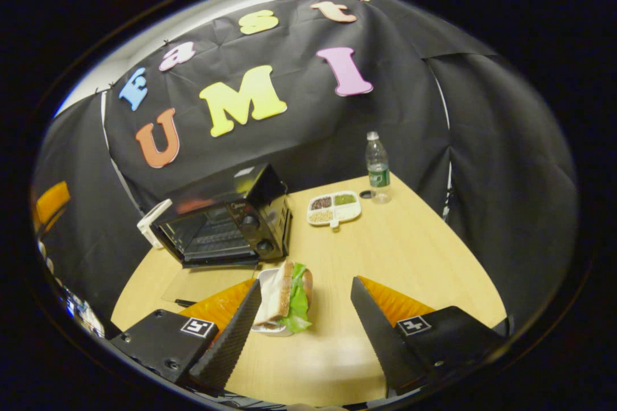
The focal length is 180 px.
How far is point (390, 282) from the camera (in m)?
0.28
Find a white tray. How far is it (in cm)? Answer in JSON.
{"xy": [347, 212], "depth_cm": 50.0}
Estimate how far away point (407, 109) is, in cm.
55.8
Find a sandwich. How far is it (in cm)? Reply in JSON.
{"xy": [286, 287], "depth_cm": 23.3}
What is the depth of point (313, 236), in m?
0.47
